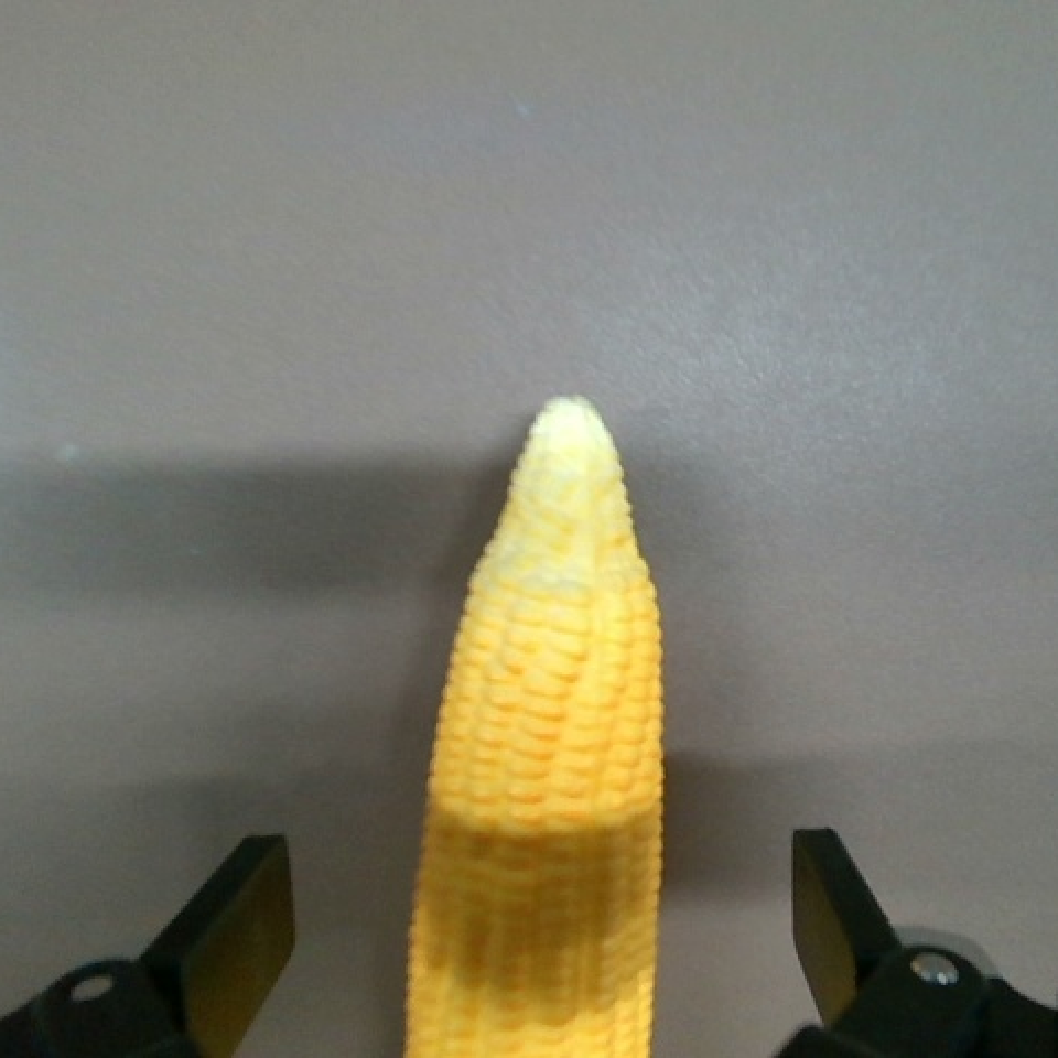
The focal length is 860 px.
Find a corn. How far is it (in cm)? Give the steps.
Pixel: (534, 931)
Opposite edges: (438, 725), (661, 737)
Apparent span = √((661 - 438)² + (737 - 725)²) = 223 px
True span ≈ 3.8 cm
Depth = focal length · true span / apparent span = 860 · 3.8 / 223 = 14.7 cm
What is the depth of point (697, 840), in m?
0.182
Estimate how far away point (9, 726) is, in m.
0.175
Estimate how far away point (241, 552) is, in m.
0.172
